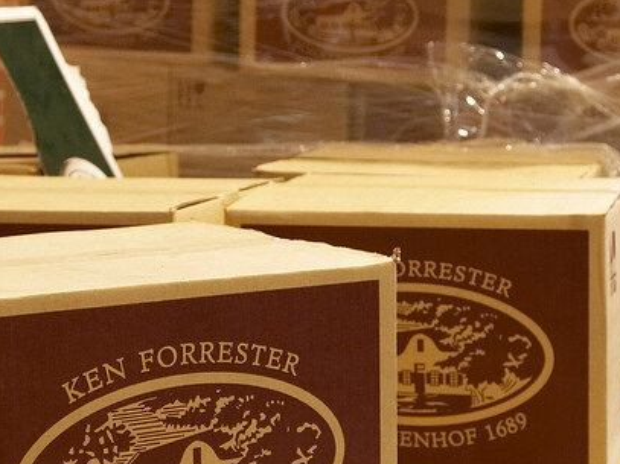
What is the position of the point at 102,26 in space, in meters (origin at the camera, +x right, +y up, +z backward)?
(-0.30, 0.29, -2.34)

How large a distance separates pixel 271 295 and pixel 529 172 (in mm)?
670

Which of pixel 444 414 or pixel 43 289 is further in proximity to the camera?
pixel 444 414

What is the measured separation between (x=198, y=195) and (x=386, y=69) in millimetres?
711

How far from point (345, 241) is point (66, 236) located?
31 cm

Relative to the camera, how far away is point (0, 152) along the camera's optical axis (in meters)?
2.08

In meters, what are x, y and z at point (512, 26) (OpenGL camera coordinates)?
(0.27, 0.27, -2.18)

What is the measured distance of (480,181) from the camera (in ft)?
5.48

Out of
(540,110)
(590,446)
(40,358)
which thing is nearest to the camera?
(40,358)

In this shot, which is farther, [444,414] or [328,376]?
[444,414]

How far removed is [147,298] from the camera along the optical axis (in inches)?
42.7

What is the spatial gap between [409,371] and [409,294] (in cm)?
7

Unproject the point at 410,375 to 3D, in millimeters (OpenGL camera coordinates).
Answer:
(92, -131, -1498)

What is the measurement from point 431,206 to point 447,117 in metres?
0.65

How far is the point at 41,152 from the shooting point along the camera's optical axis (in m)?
1.84

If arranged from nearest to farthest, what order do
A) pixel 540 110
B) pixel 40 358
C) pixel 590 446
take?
pixel 40 358, pixel 590 446, pixel 540 110

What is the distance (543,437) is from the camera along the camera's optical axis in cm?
149

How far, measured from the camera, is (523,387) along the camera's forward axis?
1.48 metres

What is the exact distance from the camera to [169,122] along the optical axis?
2326 mm

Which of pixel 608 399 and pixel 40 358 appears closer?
pixel 40 358

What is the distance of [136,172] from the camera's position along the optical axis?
6.69ft

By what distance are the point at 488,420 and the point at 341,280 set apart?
0.39 meters

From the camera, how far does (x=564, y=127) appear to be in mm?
2113
